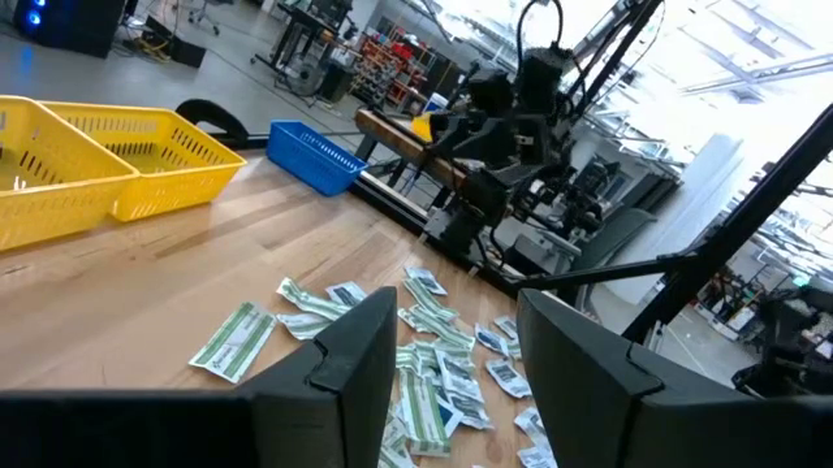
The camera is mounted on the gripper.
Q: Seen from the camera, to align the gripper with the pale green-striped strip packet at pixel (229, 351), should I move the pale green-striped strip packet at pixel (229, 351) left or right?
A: right
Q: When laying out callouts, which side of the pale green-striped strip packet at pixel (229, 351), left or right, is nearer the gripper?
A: right
